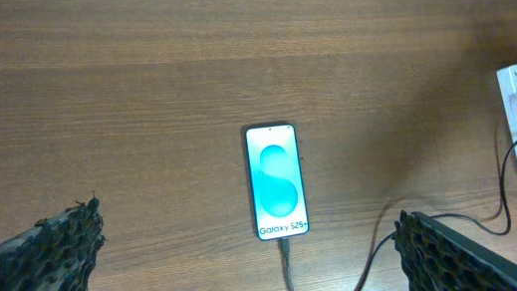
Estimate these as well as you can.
Prompt: The phone @ (x=279, y=201) is how far from the camera? Round it.
Response: 46 centimetres

Prompt: How far sideways must you move the gripper to be aligned with the phone @ (x=279, y=201)? Round it.
Response: 4 centimetres right

